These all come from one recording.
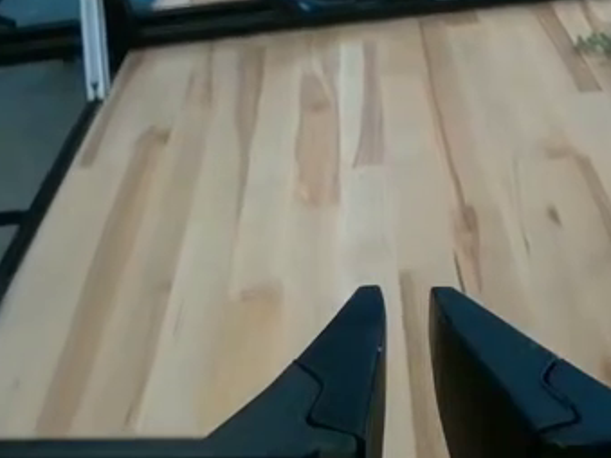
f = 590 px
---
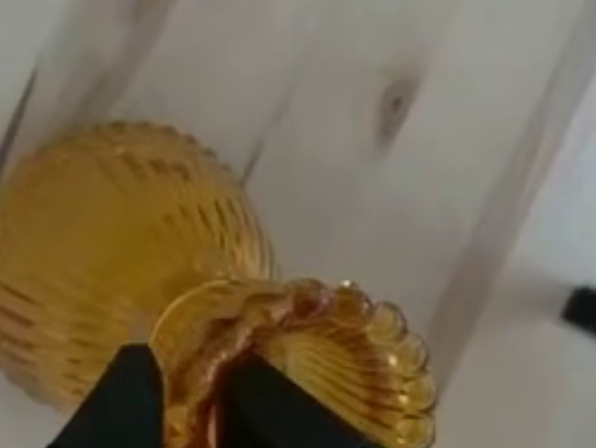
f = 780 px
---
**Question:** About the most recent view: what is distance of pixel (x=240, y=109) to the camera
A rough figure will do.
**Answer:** It's roughly 7 inches from the lens.

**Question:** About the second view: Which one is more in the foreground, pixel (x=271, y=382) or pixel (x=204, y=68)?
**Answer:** I'd say pixel (x=271, y=382).

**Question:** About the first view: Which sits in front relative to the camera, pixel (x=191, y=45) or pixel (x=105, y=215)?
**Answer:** pixel (x=105, y=215)

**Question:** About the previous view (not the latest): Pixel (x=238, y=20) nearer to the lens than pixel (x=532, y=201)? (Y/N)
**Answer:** N

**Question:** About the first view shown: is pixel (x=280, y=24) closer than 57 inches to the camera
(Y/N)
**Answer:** Y

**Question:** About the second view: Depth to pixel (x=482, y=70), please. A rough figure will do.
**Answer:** About 8 inches.

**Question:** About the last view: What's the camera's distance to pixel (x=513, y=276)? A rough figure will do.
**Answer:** Maybe 8 inches.

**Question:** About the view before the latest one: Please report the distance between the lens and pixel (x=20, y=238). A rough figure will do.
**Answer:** Estimated at 21 inches.

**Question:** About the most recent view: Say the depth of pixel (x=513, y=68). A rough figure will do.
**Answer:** Pixel (x=513, y=68) sits about 8 inches away.

